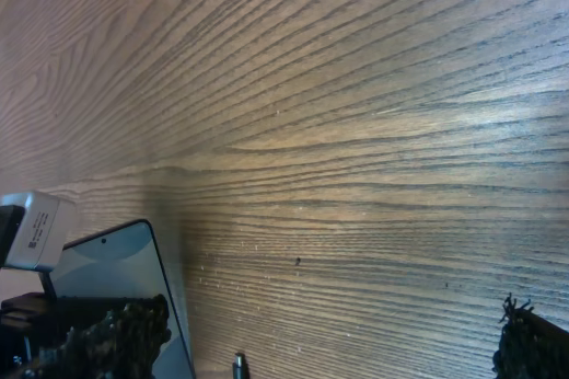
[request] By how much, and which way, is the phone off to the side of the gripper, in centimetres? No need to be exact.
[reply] The arm's lateral step to align the jaws with the phone is 15 cm to the left.
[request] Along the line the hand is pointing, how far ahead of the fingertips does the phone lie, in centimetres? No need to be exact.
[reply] Along where the gripper points, the separation between its tips and the phone is 12 cm.
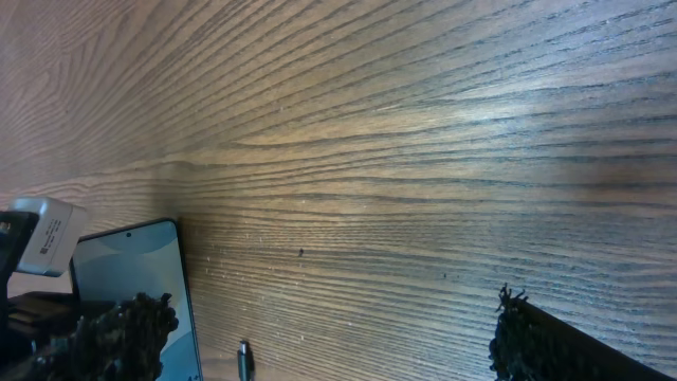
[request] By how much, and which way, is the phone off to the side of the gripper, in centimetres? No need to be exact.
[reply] The arm's lateral step to align the jaws with the phone is 15 cm to the left.
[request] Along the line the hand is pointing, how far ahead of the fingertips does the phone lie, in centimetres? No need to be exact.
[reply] Along where the gripper points, the separation between its tips and the phone is 12 cm.
